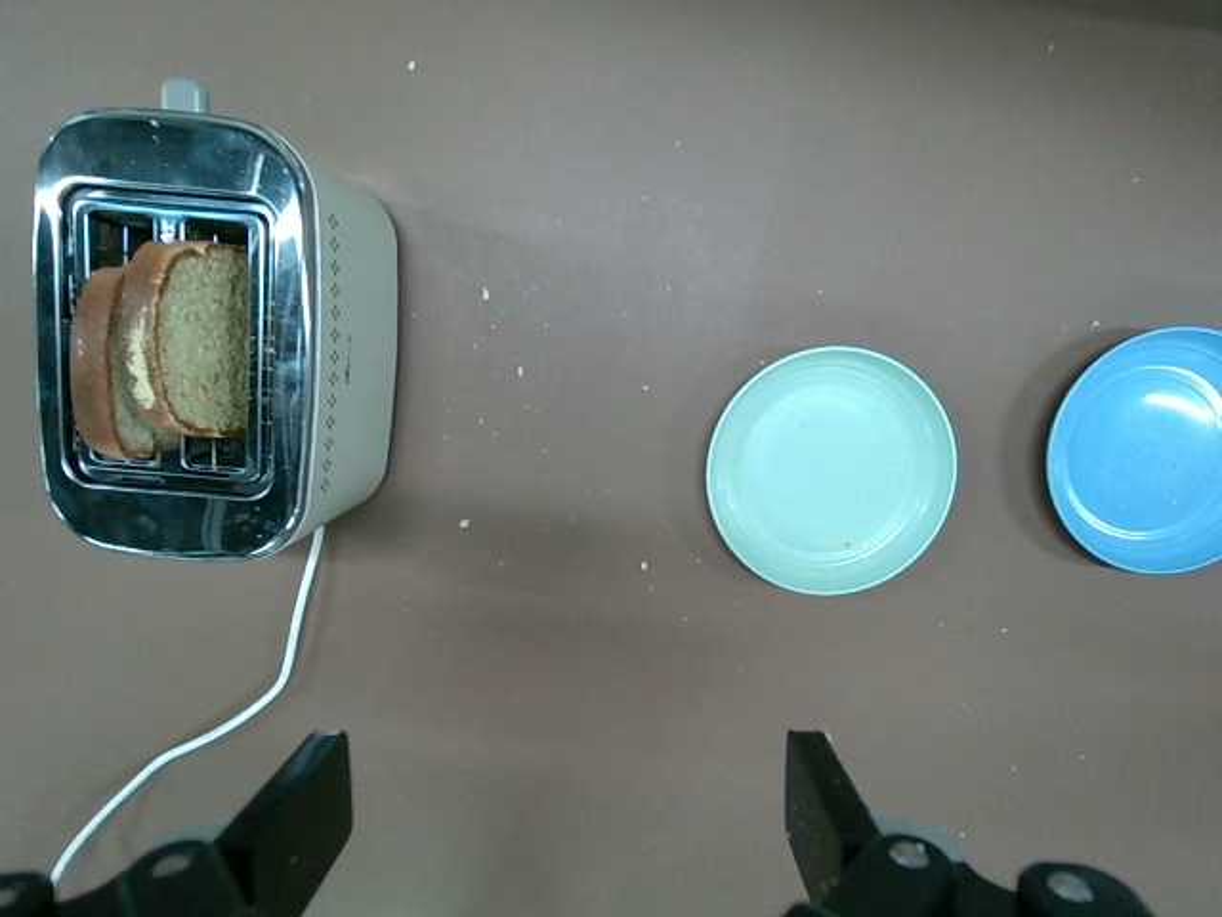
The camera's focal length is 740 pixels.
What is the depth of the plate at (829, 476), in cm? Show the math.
True span ≈ 20.1 cm
Edges: (831, 346), (831, 595)
Span in the image = 595 - 346 = 249 px
Depth = focal length × true span / span in the image = 740 × 20.1 / 249 = 59.7 cm
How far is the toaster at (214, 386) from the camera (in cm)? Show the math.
True span ≈ 24.3 cm
Edges: (214, 117), (214, 558)
Span in the image = 558 - 117 = 441 px
Depth = focal length × true span / span in the image = 740 × 24.3 / 441 = 40.8 cm
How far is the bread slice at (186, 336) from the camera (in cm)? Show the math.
True span ≈ 10.0 cm
Edges: (186, 241), (186, 434)
Span in the image = 434 - 241 = 193 px
Depth = focal length × true span / span in the image = 740 × 10.0 / 193 = 38.3 cm
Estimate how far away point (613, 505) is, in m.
0.608
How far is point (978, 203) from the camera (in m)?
0.574
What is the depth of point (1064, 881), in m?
0.095
